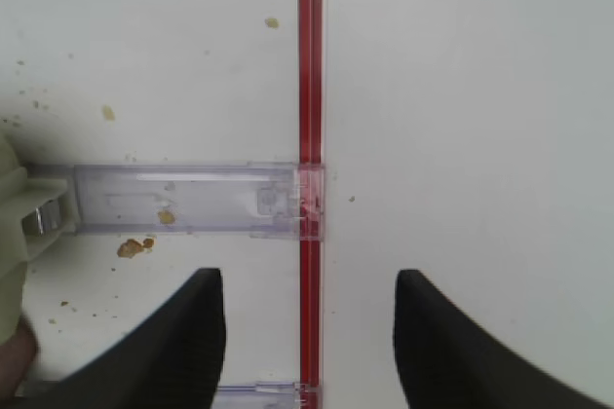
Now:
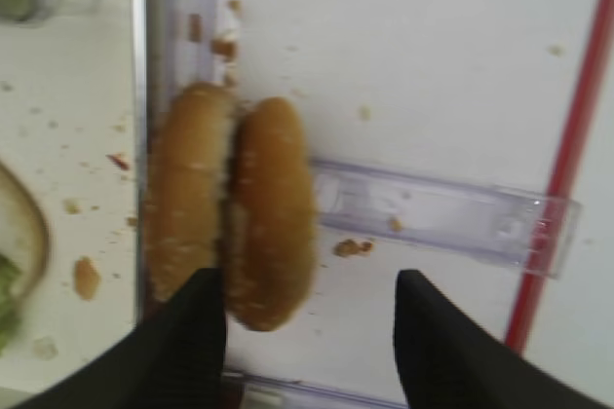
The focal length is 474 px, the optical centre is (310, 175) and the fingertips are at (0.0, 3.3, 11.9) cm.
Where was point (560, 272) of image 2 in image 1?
[326, 233]
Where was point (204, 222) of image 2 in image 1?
out of view
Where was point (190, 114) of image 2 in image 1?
out of view
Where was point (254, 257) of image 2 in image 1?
out of view
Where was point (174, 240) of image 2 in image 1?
out of view
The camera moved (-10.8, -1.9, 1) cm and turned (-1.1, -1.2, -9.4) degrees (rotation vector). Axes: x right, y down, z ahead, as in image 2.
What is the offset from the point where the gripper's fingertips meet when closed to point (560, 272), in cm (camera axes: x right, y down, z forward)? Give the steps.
Same point in image 1: (326, 233)
Lens distortion: small
With the camera's turn undone = (326, 233) rotated by (1.1, 1.2, 9.4) degrees = (327, 227)
Shift in x = 327 − 560 = -233 px
Pixels from centre = 327 − 310 = 17 px
Depth = (focal length × move right − pixels from centre × move ahead) ÷ shift = (474 × (-10.8) − 17 × 1) ÷ (-233) = (-5119.2 − 17) ÷ (-233) = -5136.2 ÷ (-233) = 22.0 cm
Right of the camera ≈ 11.4 cm
Down from the camera ≈ 4.5 cm
Offset = (right, down, depth) − fingertips = (11.4, 4.5, 22.0) − (0.0, 3.3, 11.9) = (11.4, 1.2, 10.1) cm
Would the fingertips close on that exact spot? no
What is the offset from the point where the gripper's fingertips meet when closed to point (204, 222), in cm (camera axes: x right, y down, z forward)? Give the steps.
Same point in image 1: out of view, so can't triangulate
Estimated depth ≈ 14.1 cm
Right of the camera = (x − centre x) × depth ÷ focal length = (204 − 310) × 14.1 ÷ 474 = -3.2 cm
Down from the camera = (y − centre y) × depth ÷ focal length = (222 − 175) × 14.1 ÷ 474 = 1.4 cm
Offset = (right, down, depth) − fingertips = (-3.2, 1.4, 14.1) − (0.0, 3.3, 11.9) = (-3.2, -1.9, 2.2) cm
Would the fingertips close on that exact spot? no
